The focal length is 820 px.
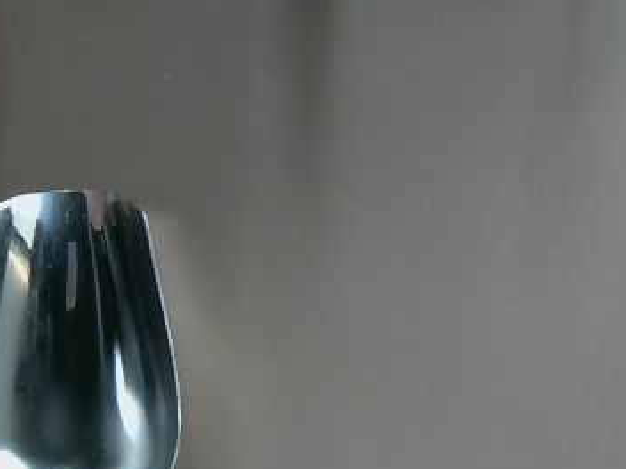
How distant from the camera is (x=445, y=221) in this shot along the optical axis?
35.6 centimetres

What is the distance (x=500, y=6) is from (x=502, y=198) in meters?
0.084

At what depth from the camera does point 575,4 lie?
0.362 meters

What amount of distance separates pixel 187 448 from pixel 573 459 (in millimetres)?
168

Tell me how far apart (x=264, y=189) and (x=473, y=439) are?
142 mm

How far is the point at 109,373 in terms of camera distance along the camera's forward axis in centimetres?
33.2

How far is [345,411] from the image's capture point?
13.82 inches

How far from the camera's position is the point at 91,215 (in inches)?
13.68

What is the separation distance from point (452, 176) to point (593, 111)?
6.9cm

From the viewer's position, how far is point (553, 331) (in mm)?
352

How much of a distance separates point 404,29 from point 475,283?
11.5cm

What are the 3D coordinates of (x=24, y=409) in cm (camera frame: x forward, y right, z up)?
(32.8, -11.3, -6.9)

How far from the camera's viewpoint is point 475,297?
13.93 inches

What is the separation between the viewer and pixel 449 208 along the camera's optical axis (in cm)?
35.7

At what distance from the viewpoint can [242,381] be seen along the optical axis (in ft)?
1.158

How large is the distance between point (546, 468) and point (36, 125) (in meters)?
0.264

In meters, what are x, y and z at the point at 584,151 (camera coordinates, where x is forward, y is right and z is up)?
(0.358, 0.119, 0.037)

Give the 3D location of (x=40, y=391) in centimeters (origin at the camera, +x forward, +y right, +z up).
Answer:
(33.0, -10.7, -6.2)
